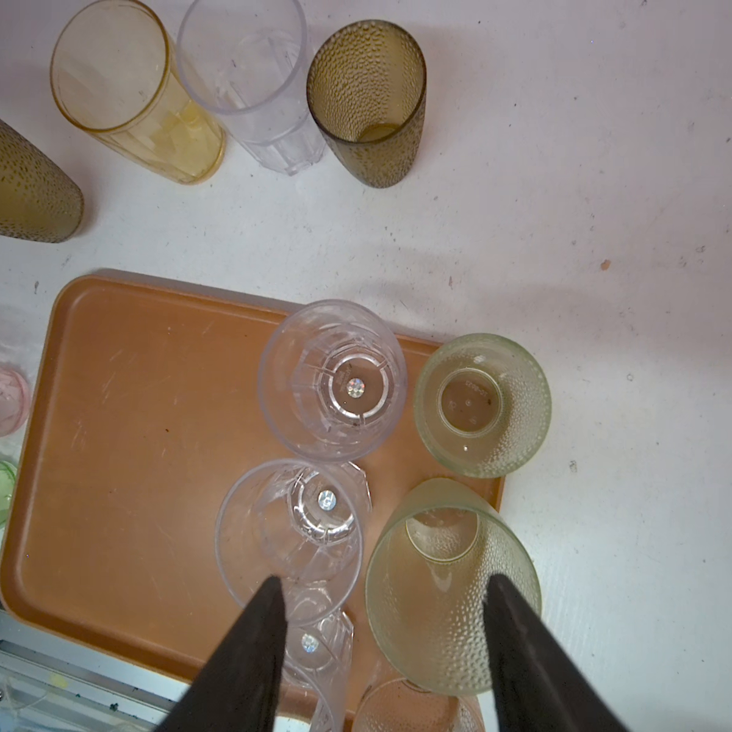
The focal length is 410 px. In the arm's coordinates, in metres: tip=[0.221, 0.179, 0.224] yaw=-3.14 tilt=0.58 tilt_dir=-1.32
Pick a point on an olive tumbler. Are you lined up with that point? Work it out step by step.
Olive tumbler: at (367, 74)
Spot straight below the gripper: (419, 466)
Gap right in the picture: about -0.030 m
Gap up in the picture: about 0.252 m
Picture right, in the arm's axes = (cos(yaw), sin(yaw)) = (cos(-3.14), sin(-3.14)) = (-1.000, -0.002)
Picture up, in the arm's axes = (-sin(yaw), cos(yaw)) = (0.002, -1.000)
Move = gap right * picture right + gap up * picture up = -0.030 * (-1.000, -0.002) + 0.252 * (0.002, -1.000) = (0.031, -0.252) m
Goal = tip + move = (0.221, 0.179) + (0.031, -0.252) = (0.252, -0.073) m
Distance to move = sqrt(0.031^2 + (-0.252)^2) = 0.254 m
Lined up (within 0.02 m)? 0.254 >= 0.02, so no
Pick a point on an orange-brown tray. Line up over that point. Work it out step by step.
Orange-brown tray: at (147, 430)
Spot straight below the gripper: (419, 466)
Gap right in the picture: about -0.218 m
Gap up in the picture: about 0.022 m
Picture right, in the arm's axes = (cos(yaw), sin(yaw)) = (cos(-3.14), sin(-3.14)) = (-1.000, -0.002)
Picture up, in the arm's axes = (-sin(yaw), cos(yaw)) = (0.002, -1.000)
Move = gap right * picture right + gap up * picture up = -0.218 * (-1.000, -0.002) + 0.022 * (0.002, -1.000) = (0.218, -0.022) m
Goal = tip + move = (0.221, 0.179) + (0.218, -0.022) = (0.439, 0.157) m
Distance to move = sqrt(0.218^2 + (-0.022)^2) = 0.219 m
Lined up already (within 0.02 m)? 0.219 >= 0.02, so no
